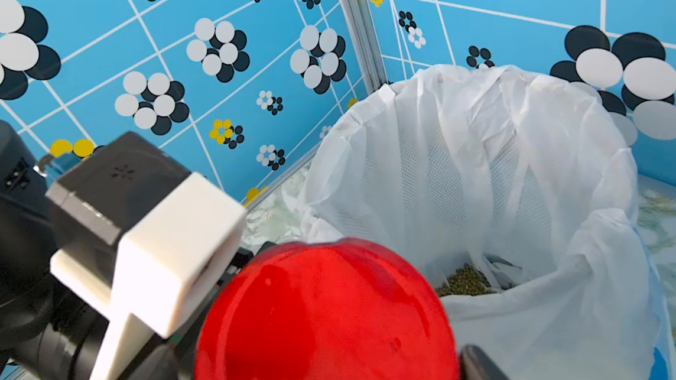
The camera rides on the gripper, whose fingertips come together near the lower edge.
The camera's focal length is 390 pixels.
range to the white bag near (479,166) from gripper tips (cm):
37.4
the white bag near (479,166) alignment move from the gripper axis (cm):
right by 18.0, down by 12.1
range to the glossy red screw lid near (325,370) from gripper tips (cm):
1.4
